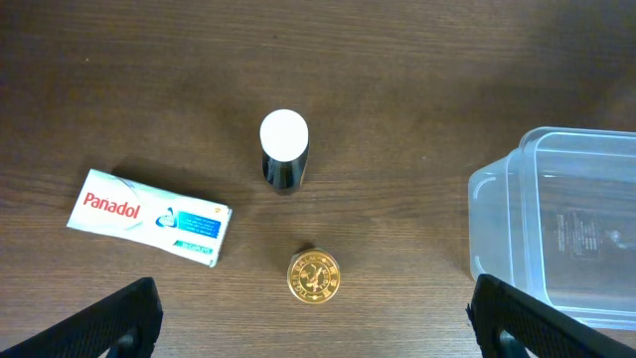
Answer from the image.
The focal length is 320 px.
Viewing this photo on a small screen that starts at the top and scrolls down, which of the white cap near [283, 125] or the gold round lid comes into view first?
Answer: The white cap.
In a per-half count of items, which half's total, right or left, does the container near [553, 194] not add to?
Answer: Left.
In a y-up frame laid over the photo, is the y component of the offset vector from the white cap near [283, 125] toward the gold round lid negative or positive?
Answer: Negative.
